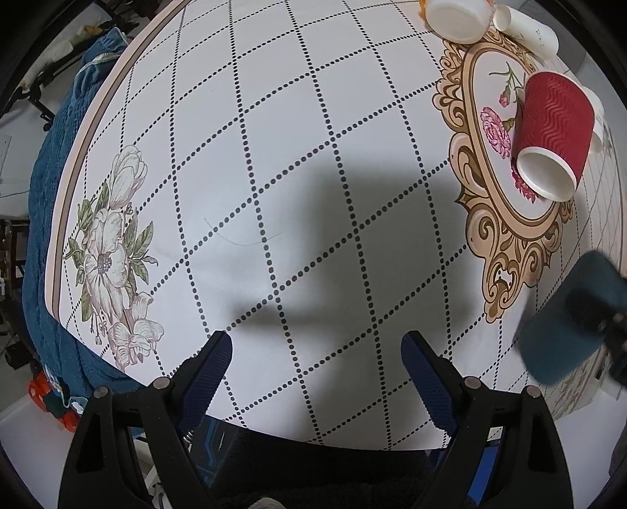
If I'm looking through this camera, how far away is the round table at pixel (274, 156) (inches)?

12.4 in

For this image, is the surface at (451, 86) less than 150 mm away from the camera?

no

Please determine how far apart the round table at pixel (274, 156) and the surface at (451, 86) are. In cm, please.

36.3 cm

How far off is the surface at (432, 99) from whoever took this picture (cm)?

30.8 cm

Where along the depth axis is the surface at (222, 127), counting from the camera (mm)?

309 mm

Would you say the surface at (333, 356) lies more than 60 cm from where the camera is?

no

